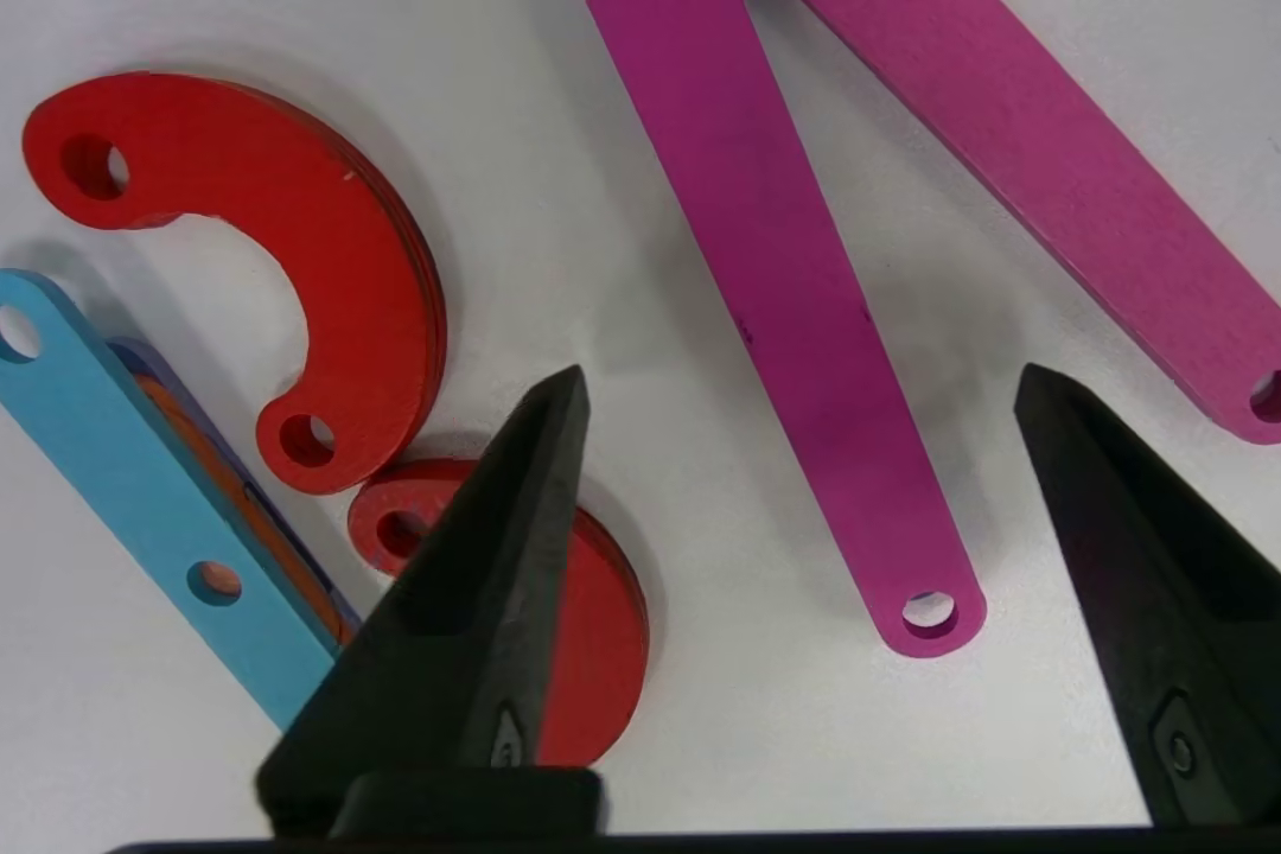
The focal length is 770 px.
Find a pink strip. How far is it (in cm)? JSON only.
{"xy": [686, 49], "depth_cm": 10.7}
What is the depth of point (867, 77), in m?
0.116
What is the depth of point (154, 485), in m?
0.130
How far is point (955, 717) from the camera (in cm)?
15.5
